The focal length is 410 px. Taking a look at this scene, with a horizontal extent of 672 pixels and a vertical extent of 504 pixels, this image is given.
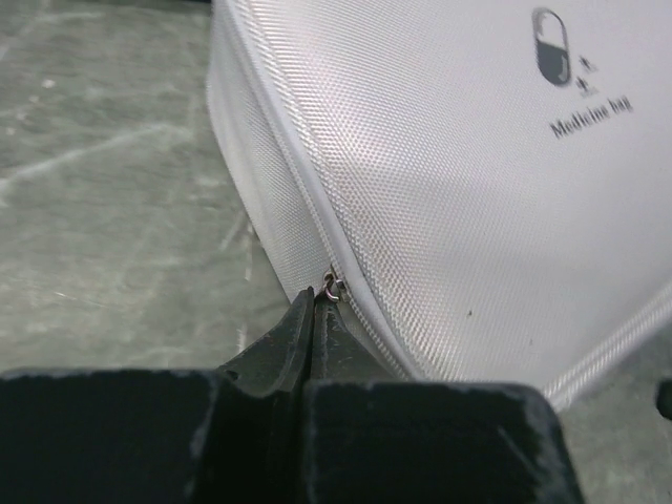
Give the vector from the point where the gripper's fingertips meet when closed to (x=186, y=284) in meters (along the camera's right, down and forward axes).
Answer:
(-0.064, -0.004, 0.043)

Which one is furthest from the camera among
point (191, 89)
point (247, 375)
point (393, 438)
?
point (191, 89)

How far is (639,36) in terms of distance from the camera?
19.5cm

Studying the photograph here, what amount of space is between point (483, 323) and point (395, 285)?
0.032 metres

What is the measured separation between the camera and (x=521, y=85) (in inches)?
6.24

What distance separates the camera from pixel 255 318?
200 millimetres

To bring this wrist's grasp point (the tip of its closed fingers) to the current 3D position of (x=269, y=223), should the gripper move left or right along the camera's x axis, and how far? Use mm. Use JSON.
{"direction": "left", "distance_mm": 22}

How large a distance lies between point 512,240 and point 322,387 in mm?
126

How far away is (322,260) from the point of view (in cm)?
14.6

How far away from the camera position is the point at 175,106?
0.211 meters

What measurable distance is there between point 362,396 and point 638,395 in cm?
32.4

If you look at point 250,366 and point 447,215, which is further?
point 447,215

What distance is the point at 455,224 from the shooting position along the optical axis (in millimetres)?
136

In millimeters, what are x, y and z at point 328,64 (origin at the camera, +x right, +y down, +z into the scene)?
(-2, -62, 133)

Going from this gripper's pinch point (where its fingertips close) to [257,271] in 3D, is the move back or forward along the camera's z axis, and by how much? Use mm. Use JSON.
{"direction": "forward", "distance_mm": 56}

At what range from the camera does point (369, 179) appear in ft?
0.423

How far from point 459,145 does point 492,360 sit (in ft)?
0.239

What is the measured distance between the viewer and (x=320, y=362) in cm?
8.5

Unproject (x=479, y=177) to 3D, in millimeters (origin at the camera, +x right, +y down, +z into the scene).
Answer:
(50, -27, 142)

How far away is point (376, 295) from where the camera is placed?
12.4 cm

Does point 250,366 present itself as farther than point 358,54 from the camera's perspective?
No

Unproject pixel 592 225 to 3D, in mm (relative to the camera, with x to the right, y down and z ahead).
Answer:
(100, -11, 157)

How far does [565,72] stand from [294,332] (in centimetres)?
15.7

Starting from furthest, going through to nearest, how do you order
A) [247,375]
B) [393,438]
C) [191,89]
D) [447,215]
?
[191,89], [447,215], [247,375], [393,438]

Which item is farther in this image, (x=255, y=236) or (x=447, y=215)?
(x=255, y=236)

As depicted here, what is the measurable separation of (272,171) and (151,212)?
3.11 inches

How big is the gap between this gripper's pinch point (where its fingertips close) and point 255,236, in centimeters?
7.4
